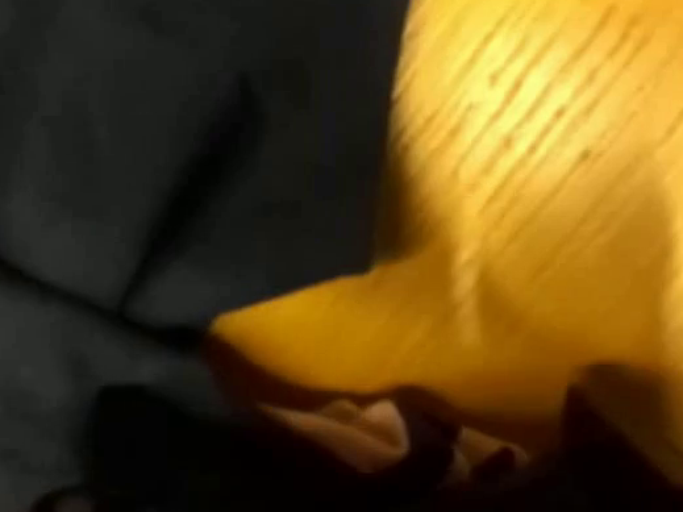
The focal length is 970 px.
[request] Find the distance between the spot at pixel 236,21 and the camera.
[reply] 16.0 cm
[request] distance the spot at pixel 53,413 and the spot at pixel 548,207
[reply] 9.3 cm
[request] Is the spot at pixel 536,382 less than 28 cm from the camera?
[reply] yep
